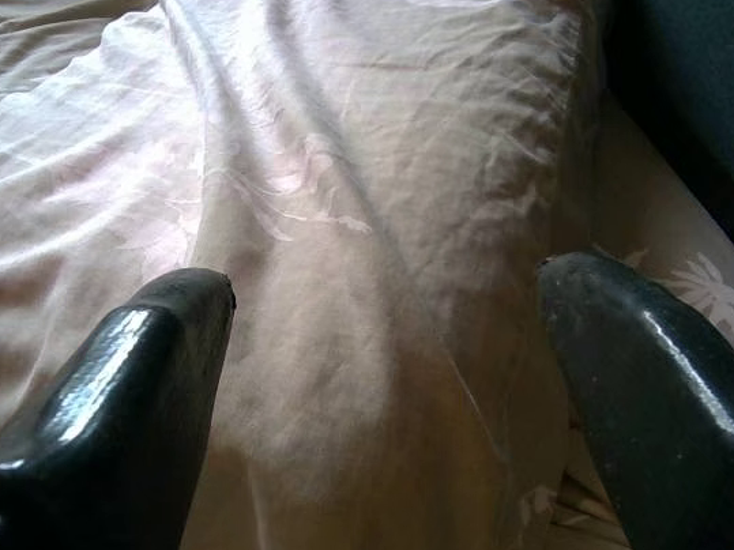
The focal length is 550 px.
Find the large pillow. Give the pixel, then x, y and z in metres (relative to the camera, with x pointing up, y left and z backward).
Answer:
[354, 162], at (0.052, 0.006, -0.253)

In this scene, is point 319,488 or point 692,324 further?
point 319,488

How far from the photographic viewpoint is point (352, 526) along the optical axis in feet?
0.517

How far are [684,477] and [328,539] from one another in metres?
0.117

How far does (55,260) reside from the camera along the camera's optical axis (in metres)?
0.231

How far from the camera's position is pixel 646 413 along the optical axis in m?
0.069

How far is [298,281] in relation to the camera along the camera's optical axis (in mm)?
198

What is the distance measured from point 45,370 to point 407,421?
132 mm

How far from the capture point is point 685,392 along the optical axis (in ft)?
0.205

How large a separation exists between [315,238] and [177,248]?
0.057m

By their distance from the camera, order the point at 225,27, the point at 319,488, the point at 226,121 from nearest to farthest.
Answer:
the point at 319,488, the point at 226,121, the point at 225,27

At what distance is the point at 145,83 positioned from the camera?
13.49 inches

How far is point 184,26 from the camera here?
1.253ft

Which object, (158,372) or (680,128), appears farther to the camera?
(680,128)

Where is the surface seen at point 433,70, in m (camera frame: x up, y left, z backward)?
(0.116, -0.038, -0.311)

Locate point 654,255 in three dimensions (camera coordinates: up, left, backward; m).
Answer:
(0.014, -0.205, -0.385)

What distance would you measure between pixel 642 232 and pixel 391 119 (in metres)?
0.232

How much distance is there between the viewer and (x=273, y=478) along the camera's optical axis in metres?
0.159
